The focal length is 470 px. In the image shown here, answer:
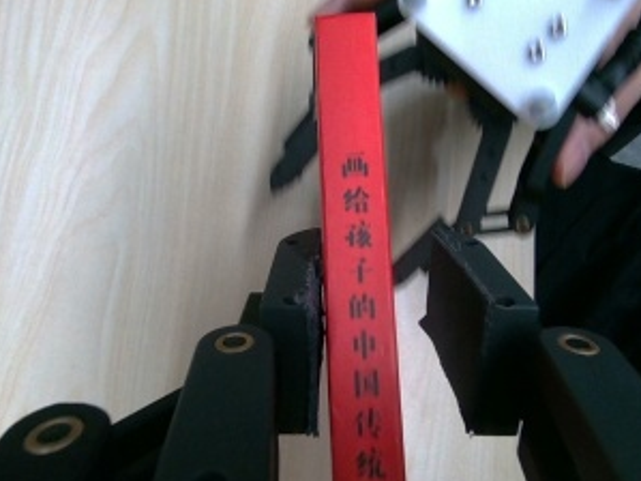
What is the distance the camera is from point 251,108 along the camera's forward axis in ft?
0.87

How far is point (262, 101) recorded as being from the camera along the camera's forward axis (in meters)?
0.27

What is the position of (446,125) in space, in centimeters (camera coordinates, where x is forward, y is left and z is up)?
(27.2, -7.5, 6.8)

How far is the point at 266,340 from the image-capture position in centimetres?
7.2

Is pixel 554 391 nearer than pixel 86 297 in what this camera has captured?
Yes

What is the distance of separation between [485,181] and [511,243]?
0.09 m

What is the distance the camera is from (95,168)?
251 mm

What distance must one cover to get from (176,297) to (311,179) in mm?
95

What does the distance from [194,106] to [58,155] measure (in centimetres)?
7.5

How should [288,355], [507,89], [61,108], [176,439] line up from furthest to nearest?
1. [61,108]
2. [507,89]
3. [288,355]
4. [176,439]

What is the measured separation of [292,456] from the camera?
0.763 ft

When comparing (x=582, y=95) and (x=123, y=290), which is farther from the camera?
(x=123, y=290)

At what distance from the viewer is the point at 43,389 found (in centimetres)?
22.9

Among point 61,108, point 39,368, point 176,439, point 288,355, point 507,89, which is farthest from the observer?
point 61,108

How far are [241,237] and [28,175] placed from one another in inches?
4.51

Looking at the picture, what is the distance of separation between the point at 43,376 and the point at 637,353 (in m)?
0.35

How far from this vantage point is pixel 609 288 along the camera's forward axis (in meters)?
0.32

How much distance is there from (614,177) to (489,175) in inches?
10.61

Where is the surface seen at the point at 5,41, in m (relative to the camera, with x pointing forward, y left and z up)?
(0.259, 0.173, 0.109)

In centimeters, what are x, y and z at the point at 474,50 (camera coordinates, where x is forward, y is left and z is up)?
(15.2, -5.2, 6.3)

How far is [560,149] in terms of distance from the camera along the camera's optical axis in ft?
0.57

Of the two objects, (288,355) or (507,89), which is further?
(507,89)

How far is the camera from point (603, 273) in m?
0.33
